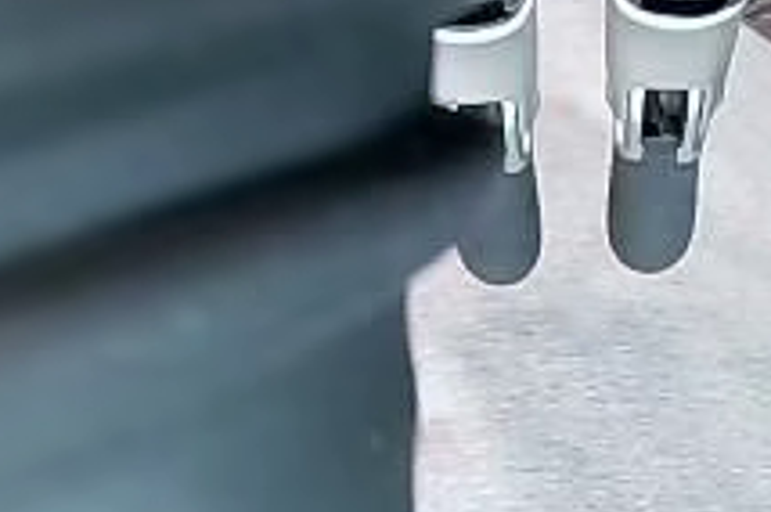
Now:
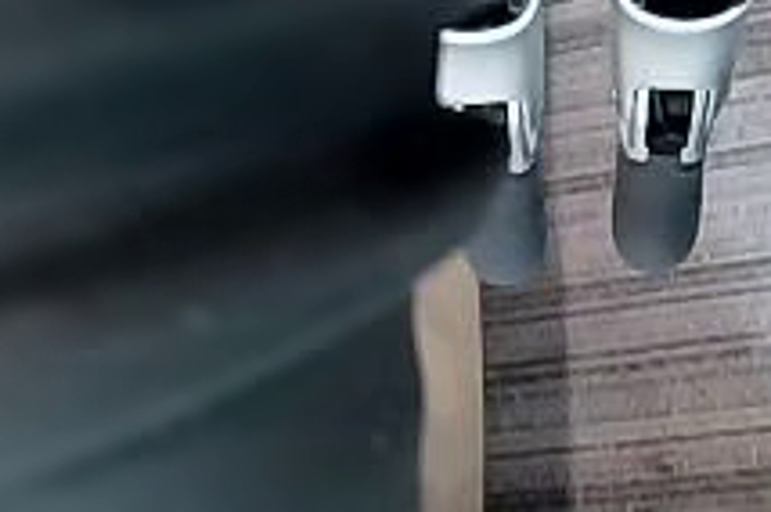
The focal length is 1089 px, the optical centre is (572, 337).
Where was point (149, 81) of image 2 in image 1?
on the gripper
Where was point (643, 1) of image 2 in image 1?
on the gripper
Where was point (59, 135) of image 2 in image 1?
on the gripper
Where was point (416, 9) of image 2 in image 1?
on the gripper
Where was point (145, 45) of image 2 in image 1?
on the gripper
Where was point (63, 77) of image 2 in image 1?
on the gripper
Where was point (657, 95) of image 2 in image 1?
on the gripper
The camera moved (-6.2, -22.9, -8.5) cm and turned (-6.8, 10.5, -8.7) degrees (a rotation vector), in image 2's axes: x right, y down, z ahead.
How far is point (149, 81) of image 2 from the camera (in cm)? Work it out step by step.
Same point in image 1: it moves with the camera, so can't triangulate
Estimated depth: about 4.9 cm
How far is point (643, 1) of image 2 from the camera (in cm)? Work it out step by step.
Same point in image 1: it moves with the camera, so can't triangulate
Estimated depth: about 14.0 cm
